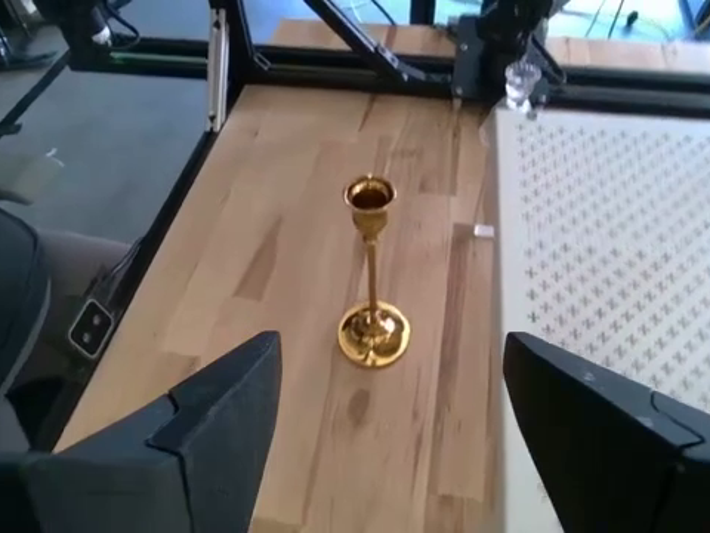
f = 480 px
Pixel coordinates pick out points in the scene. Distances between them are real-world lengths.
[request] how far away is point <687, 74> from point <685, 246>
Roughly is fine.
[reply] That's roughly 49 cm.
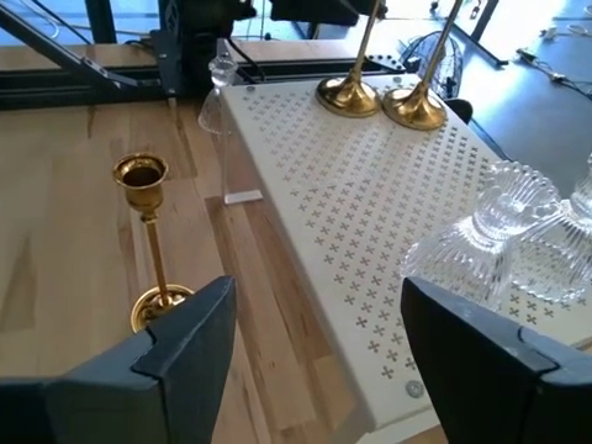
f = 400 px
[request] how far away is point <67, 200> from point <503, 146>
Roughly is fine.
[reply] That's roughly 234 cm.
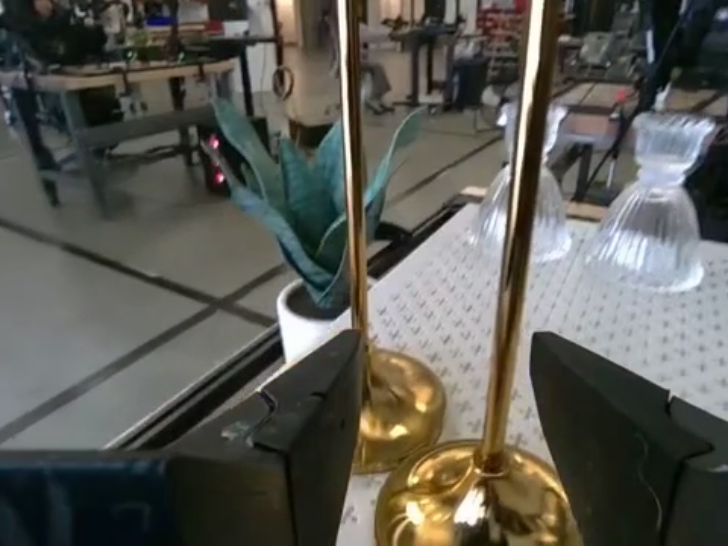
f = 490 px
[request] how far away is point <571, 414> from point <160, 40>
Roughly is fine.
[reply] That's roughly 433 cm.
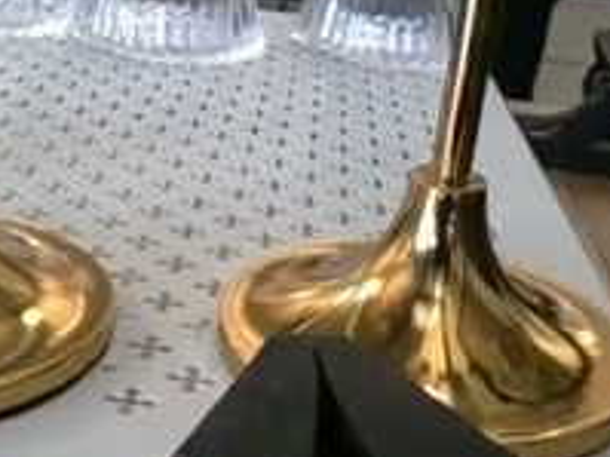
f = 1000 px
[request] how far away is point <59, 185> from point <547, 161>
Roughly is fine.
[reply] That's roughly 62 cm.
